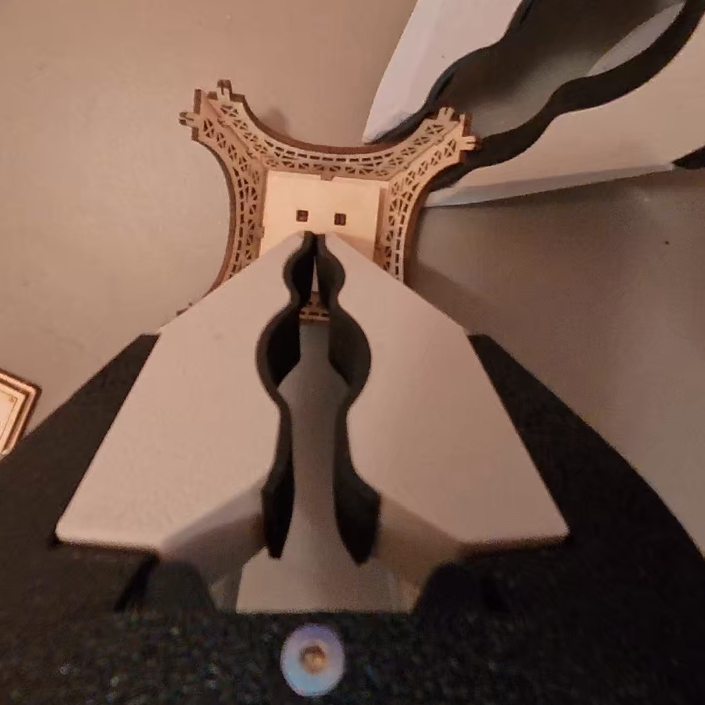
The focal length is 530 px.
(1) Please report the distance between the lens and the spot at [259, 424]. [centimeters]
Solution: 8.0 centimeters
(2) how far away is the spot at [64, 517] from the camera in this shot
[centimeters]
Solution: 6.7 centimeters
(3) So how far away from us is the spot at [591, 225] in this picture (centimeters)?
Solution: 16.4 centimeters
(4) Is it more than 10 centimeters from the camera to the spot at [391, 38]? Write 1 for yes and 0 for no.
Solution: 1
